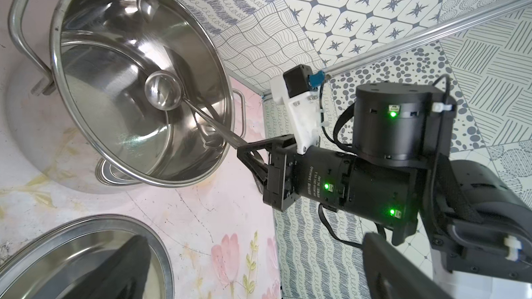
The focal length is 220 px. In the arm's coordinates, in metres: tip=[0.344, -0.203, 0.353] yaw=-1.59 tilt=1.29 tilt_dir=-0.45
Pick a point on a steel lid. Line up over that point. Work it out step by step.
Steel lid: at (45, 268)
Going straight down, the gripper lands at: (11, 268)
Error right in the image ≈ 0.030 m
Error up in the image ≈ 0.002 m
Image right, in the arm's axes = (cos(yaw), sin(yaw)) = (cos(-1.59), sin(-1.59)) = (-0.019, -1.000)
Image up, in the arm's axes = (-sin(yaw), cos(yaw)) = (1.000, -0.019)
Move = error right * image right + error up * image up = 0.030 * (-0.019, -1.000) + 0.002 * (1.000, -0.019) = (0.001, -0.030) m
New position = tip + move = (0.344, -0.203) + (0.001, -0.030) = (0.345, -0.233) m
Length of the move = sqrt(0.001^2 + (-0.030)^2) = 0.030 m
Already lined up (within 0.02 m)? 0.030 >= 0.02, so no
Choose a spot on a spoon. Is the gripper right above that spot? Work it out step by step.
Spoon: at (167, 81)
Going straight down, the gripper lands at: (11, 268)
Error right in the image ≈ 0.088 m
Error up in the image ≈ 0.305 m
Image right, in the arm's axes = (cos(yaw), sin(yaw)) = (cos(-1.59), sin(-1.59)) = (-0.019, -1.000)
Image up, in the arm's axes = (-sin(yaw), cos(yaw)) = (1.000, -0.019)
Move = error right * image right + error up * image up = 0.088 * (-0.019, -1.000) + 0.305 * (1.000, -0.019) = (0.303, -0.094) m
New position = tip + move = (0.344, -0.203) + (0.303, -0.094) = (0.647, -0.297) m
Length of the move = sqrt(0.303^2 + (-0.094)^2) = 0.317 m
Lined up (within 0.02 m)? 0.317 >= 0.02, so no
